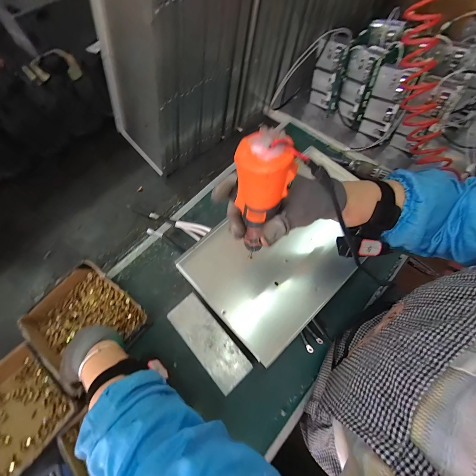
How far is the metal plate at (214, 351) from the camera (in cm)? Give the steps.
Opposite edges: (177, 304), (240, 382)
Physical size ≈ 16.5 cm
Size in the image = sqrt((240 - 177)^2 + (382 - 304)^2) = 100 px
Focal length ≈ 240 px
Distance = focal length * physical size / size in the image = 240 * 16.5 / 100 = 39.6 cm
